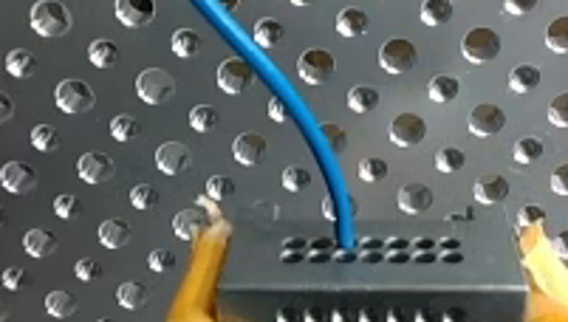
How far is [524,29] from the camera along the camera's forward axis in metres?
0.199

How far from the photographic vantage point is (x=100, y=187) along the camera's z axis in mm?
225

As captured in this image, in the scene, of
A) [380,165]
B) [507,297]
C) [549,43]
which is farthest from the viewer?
[380,165]

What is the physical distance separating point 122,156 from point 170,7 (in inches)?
1.67

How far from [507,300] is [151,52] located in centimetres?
12.4

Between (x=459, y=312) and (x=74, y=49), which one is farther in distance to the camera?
(x=74, y=49)

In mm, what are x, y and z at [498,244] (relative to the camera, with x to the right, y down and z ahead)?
(30, 12, 116)

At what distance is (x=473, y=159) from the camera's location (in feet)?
0.708

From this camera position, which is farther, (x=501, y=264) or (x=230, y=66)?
(x=230, y=66)

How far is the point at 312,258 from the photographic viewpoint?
11.8 cm

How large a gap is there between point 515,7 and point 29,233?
13.9 cm

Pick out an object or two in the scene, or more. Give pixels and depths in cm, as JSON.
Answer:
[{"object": "grey connector", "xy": [374, 264], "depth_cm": 11.6}]

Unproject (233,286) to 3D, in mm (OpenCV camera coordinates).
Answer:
(-7, 17, 115)

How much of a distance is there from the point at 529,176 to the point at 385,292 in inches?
4.65

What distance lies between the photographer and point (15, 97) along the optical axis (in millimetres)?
215

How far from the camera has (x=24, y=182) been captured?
22.8 cm

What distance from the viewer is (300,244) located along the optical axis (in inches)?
4.77

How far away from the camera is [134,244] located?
23.3 cm
